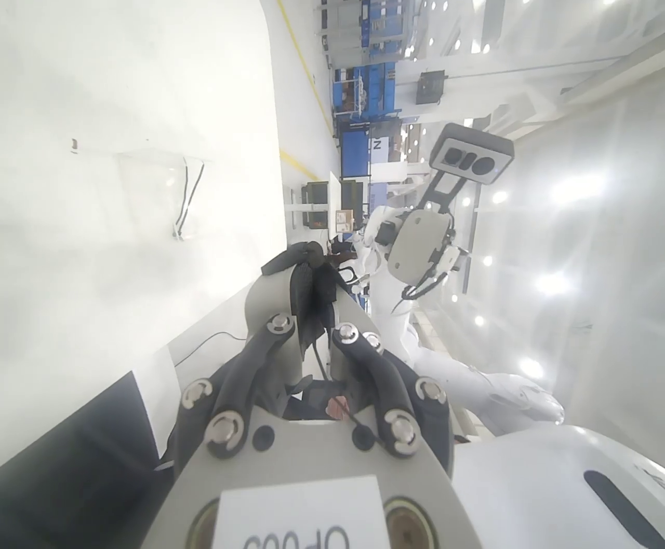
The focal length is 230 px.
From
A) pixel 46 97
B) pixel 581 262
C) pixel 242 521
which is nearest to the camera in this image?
pixel 242 521

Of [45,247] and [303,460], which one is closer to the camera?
[303,460]

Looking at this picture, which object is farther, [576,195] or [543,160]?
[543,160]

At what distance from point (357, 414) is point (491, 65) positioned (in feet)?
20.454

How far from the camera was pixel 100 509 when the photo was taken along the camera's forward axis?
0.436 m

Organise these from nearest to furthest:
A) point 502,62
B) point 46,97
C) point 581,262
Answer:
point 46,97
point 581,262
point 502,62

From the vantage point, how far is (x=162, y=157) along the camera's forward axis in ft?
0.902

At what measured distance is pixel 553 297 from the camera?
395.9 centimetres

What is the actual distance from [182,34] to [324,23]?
525.8cm

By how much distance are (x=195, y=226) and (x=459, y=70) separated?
5987 millimetres

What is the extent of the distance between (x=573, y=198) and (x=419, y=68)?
351.6 centimetres

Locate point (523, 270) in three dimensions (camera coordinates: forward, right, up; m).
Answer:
(4.407, 3.874, 0.043)

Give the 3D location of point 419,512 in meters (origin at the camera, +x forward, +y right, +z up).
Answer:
(0.049, 0.021, -0.051)

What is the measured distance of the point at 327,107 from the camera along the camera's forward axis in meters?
4.416

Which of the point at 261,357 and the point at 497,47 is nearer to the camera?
the point at 261,357

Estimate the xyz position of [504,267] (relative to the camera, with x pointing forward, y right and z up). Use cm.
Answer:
(474.2, 378.6, 11.0)

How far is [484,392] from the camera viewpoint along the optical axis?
488mm

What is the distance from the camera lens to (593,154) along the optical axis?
355.8 cm

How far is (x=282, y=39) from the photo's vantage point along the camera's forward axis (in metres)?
2.415

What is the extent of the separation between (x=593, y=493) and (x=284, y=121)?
3027mm

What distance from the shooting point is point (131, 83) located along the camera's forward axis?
9.36 inches

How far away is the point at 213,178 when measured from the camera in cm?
36.6

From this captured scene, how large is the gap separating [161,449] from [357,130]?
626.7 cm
